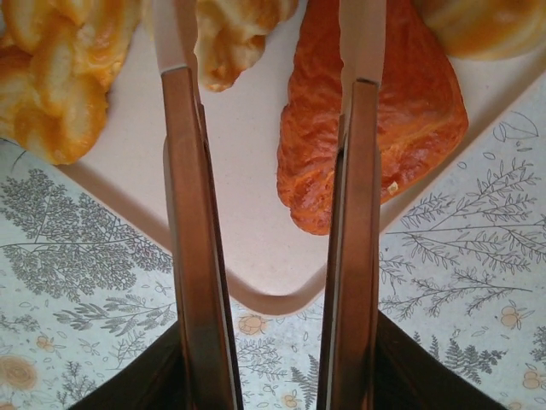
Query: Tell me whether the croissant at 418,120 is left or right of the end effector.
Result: right
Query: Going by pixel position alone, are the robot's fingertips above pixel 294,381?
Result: yes
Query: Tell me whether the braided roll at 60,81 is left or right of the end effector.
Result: left
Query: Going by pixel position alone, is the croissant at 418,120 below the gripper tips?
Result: no
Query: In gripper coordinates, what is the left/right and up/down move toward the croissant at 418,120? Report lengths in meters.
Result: 0.06 right / 0.04 up
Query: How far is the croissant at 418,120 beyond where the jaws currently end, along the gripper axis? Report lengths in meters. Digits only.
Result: 0.08
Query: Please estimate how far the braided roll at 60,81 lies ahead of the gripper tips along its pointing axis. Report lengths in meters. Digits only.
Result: 0.12
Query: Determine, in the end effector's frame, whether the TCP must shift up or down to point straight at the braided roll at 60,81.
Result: up
